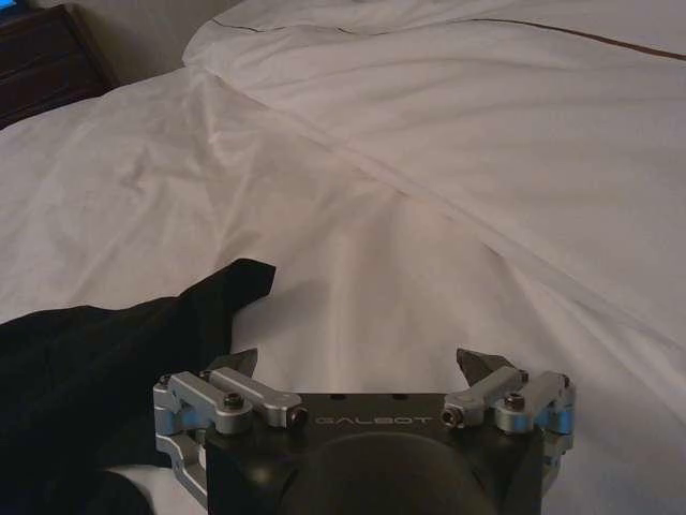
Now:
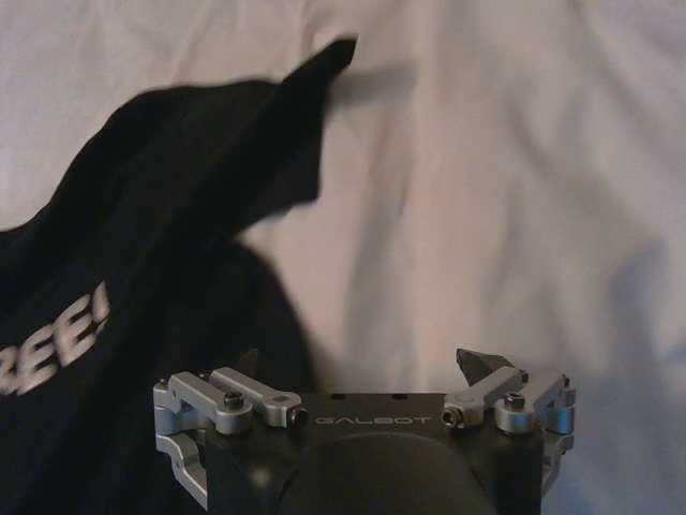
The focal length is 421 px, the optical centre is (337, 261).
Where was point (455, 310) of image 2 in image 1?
out of view
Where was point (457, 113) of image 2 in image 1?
[378, 370]
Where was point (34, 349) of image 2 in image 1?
out of view
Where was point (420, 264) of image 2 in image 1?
out of view
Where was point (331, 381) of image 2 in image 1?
out of view
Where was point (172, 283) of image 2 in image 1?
out of view
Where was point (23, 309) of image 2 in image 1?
out of view
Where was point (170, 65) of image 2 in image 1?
[79, 276]
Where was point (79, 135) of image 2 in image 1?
out of view
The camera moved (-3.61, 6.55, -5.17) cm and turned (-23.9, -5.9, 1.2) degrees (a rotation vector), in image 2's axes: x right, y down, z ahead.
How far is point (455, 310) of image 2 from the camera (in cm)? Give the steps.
Match in image 1: out of view, so can't triangulate
Depth: about 25.7 cm
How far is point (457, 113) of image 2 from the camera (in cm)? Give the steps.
Match in image 1: (378, 370)
Lens distortion: small
With the camera's turn undone = (378, 370) rotated by (23.9, 5.9, -1.2) degrees = (422, 190)
Disparity in y = 190 - 113 = 77 px
Pixels from centre = 190 - 261 = -71 px
Depth = (focal length * move down - pixels from centre * move ahead) / disparity = (421 * 6.55 - (-71) * (-5.17)) / 77 = (2757.55 - 367.07) / 77 = 2390.48 / 77 = 31.0 cm
